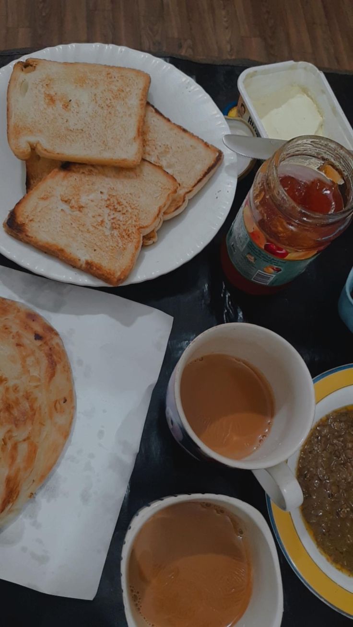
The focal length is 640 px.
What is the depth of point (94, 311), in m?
0.48
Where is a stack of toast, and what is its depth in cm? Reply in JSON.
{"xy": [98, 164], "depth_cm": 50.0}
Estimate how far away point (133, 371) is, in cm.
47.3
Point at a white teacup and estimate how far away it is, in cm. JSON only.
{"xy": [286, 405], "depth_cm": 42.7}
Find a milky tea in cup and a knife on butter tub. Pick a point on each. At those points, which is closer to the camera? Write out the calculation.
Milky tea in cup: pixel (226, 404), depth ≈ 44.1 cm
Knife on butter tub: pixel (252, 145), depth ≈ 49.2 cm
Depths: 44.1 < 49.2
Closer: milky tea in cup
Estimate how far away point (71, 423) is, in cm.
45.1
